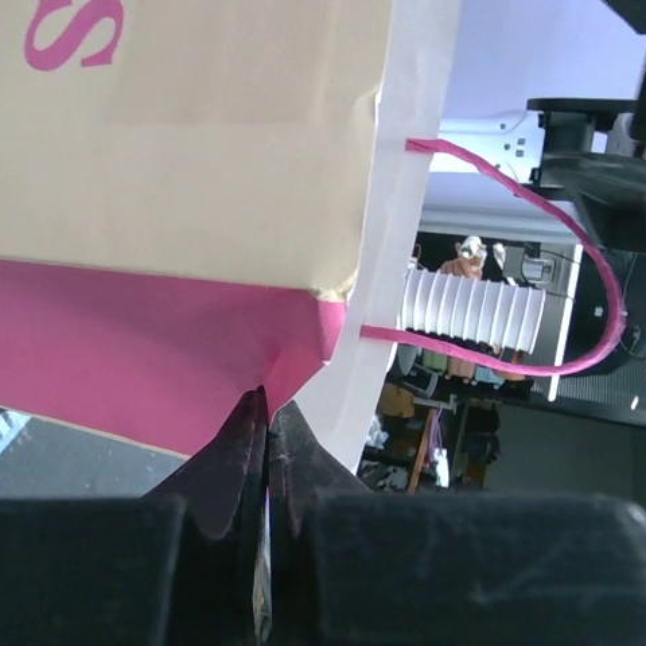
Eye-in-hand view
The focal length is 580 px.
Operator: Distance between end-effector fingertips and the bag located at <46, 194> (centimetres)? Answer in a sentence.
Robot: From the fingertips, the distance to the bag located at <46, 194> comes to 7.1 cm.
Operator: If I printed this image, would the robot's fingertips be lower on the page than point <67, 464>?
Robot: No.
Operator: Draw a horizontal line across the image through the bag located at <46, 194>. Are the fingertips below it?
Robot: Yes.
